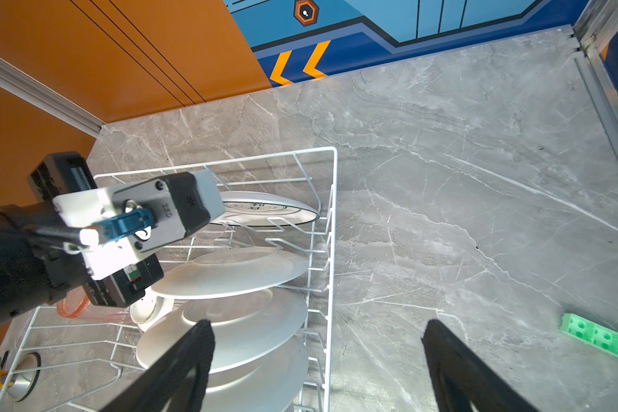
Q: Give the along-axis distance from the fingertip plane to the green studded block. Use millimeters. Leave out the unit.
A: 92
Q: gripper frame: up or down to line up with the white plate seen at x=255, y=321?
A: down
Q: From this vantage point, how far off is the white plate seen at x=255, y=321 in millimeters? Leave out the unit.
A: 234
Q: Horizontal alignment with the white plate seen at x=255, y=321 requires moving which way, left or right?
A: left
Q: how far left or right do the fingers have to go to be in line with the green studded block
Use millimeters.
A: 269 to the right
